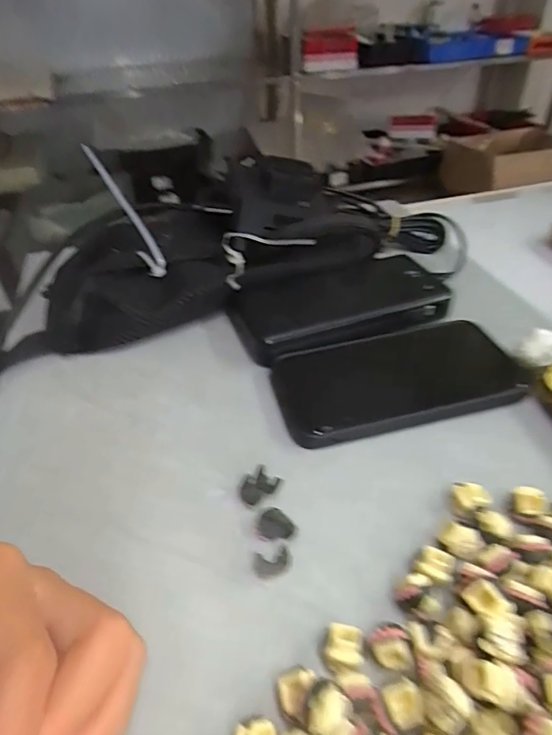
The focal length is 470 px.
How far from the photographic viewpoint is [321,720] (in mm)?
156

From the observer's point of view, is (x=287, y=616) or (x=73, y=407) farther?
(x=73, y=407)

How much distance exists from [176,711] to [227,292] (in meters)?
0.267

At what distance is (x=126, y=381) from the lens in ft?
1.046

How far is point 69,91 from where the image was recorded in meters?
2.172

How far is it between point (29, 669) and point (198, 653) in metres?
0.083

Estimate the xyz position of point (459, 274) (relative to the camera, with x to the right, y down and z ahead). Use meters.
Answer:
(0.150, -0.076, 0.386)

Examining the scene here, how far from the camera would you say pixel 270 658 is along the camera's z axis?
0.190 m

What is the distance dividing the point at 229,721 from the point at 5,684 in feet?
0.292

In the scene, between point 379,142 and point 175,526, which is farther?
point 379,142

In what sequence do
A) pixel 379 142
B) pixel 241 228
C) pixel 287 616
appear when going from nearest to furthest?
pixel 287 616 → pixel 241 228 → pixel 379 142

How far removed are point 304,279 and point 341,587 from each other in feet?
0.743

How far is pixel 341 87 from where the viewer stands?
2274mm

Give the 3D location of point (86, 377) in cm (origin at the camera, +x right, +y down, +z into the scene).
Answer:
(-13.0, 0.7, 32.3)

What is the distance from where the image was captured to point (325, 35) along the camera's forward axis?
1.984 meters

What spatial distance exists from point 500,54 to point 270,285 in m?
2.672

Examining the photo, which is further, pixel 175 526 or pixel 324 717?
pixel 175 526

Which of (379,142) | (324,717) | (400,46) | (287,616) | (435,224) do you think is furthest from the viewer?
(379,142)

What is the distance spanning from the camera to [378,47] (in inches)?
81.72

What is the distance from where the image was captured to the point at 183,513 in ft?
0.795

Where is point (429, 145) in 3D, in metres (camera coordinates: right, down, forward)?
(0.808, -1.170, 2.481)

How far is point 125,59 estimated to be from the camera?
7.753 feet
